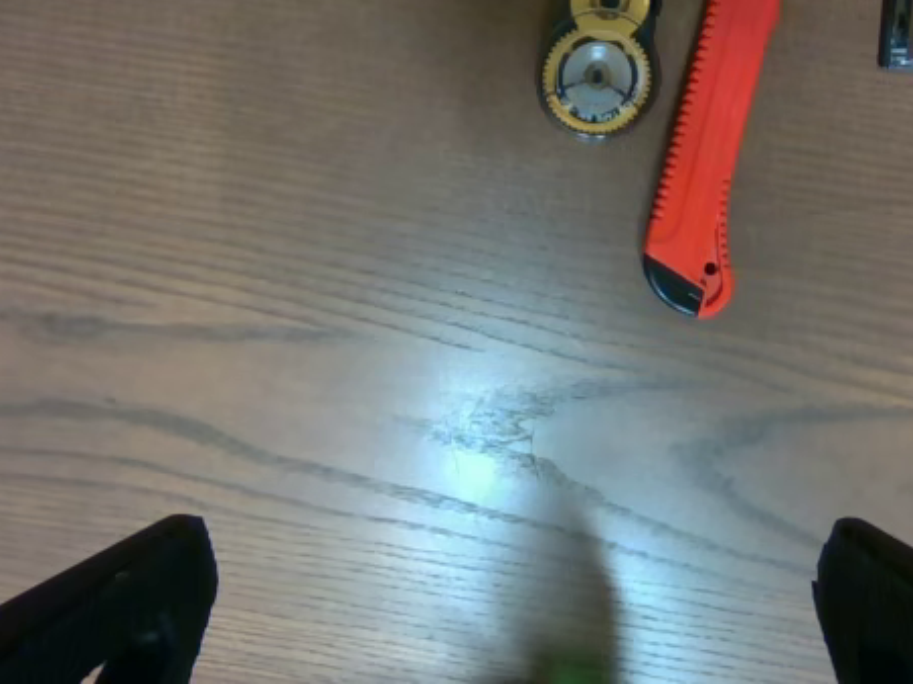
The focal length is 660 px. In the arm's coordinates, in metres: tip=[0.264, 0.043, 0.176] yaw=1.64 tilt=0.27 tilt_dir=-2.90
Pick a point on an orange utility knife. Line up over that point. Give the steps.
Orange utility knife: at (687, 245)
Spot straight below the gripper: (526, 317)
Error right in the image ~ 0.061 m
Error up in the image ~ 0.033 m
Image right, in the arm's axes = (cos(yaw), sin(yaw)) = (cos(1.64), sin(1.64)) = (-0.069, 0.998)
Image up, in the arm's axes = (-sin(yaw), cos(yaw)) = (-0.998, -0.069)
Move = error right * image right + error up * image up = 0.061 * (-0.069, 0.998) + 0.033 * (-0.998, -0.069) = (-0.037, 0.059) m
Goal = tip + move = (0.264, 0.043) + (-0.037, 0.059) = (0.227, 0.102) m
Distance to move = sqrt((-0.037)**2 + 0.059**2) = 0.070 m
Lined up before the move (within 0.02 m)? 0.070 >= 0.02, so no
